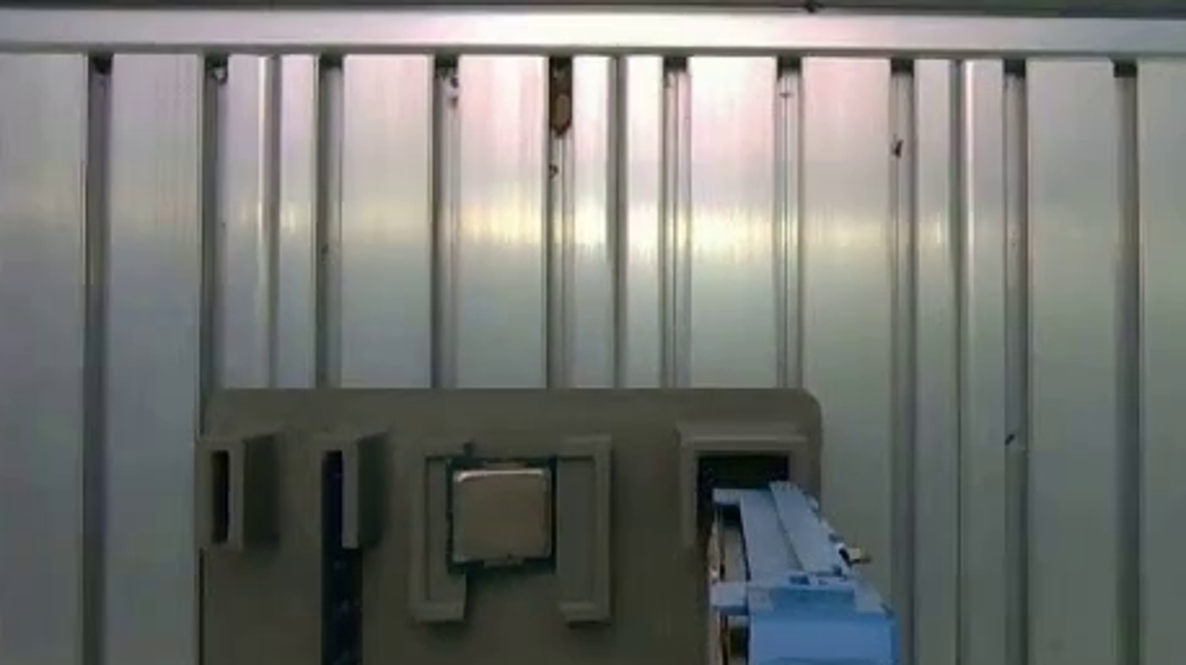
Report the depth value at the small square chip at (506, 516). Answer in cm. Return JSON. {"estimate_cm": 33.8}
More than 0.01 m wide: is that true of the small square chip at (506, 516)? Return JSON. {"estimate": true}
